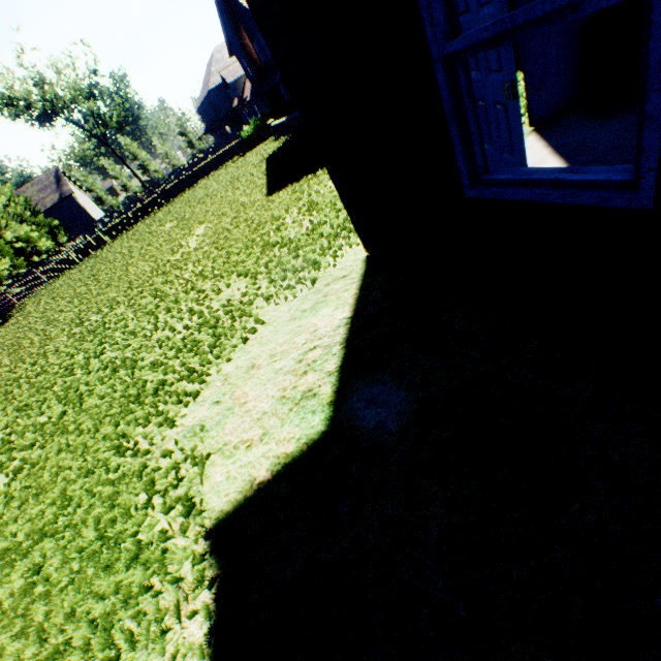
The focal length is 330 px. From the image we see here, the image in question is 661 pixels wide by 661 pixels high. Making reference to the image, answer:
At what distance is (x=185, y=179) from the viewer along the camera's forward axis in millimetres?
27188

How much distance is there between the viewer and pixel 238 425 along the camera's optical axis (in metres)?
3.06

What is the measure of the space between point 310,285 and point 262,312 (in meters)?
0.78

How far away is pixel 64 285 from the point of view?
18.6 m

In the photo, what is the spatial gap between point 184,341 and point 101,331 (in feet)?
13.5

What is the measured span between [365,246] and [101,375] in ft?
16.2

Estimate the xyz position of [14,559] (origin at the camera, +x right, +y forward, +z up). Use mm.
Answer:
(-2937, 3076, -2129)

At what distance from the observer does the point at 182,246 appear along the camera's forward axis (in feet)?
34.5

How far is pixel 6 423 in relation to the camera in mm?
6078

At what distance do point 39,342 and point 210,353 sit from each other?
904 centimetres

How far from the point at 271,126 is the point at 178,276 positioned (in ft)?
56.8

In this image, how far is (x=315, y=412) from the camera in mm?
2713

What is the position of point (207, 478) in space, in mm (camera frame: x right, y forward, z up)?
(-1028, 2754, -1235)

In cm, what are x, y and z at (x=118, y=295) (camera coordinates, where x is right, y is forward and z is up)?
(-602, 938, 98)

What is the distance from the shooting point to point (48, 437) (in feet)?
15.5

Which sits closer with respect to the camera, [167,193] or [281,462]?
[281,462]

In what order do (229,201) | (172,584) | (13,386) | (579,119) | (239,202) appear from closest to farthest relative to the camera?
(172,584) < (579,119) < (13,386) < (239,202) < (229,201)

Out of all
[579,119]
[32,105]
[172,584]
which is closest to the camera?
[172,584]

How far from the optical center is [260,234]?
22.9 feet

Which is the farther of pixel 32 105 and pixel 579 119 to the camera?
pixel 32 105

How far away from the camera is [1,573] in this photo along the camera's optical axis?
9.87 ft

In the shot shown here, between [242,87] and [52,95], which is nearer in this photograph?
[242,87]

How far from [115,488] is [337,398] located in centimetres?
240
